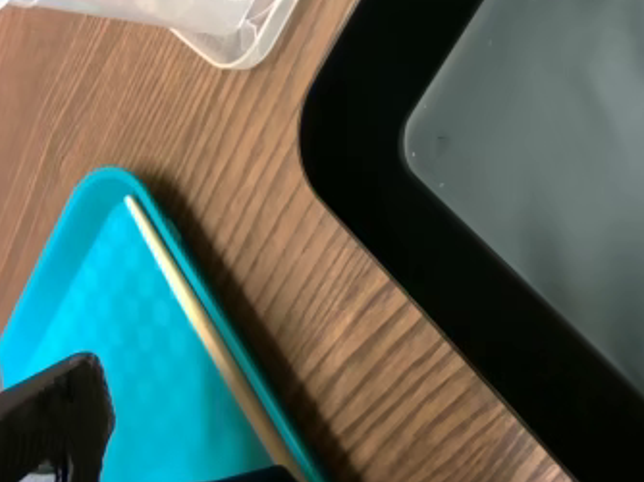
Query: Estimate depth: the teal tray at column 97, row 307. No need to be exact. Don't use digits.
Result: Thirty-two centimetres
Query: To center the gripper on the teal tray at column 97, row 307, go left or right?
Result: Left
